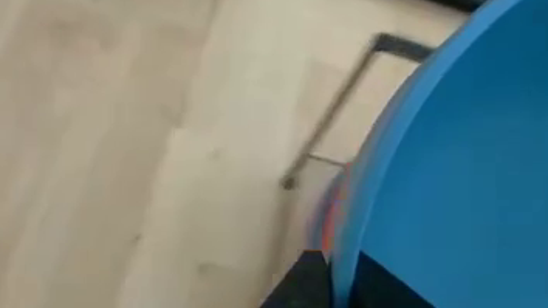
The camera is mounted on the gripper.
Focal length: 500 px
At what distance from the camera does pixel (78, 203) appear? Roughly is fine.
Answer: 351 millimetres
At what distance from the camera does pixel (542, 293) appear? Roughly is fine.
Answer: 148 millimetres
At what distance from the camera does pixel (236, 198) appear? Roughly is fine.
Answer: 378 millimetres
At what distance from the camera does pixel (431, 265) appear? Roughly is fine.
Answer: 137 millimetres
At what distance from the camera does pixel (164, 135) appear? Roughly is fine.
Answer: 387 millimetres
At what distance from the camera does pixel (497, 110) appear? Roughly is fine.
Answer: 133 millimetres
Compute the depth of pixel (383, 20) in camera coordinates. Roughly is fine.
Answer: 484 millimetres
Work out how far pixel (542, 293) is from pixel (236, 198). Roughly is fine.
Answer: 255 millimetres
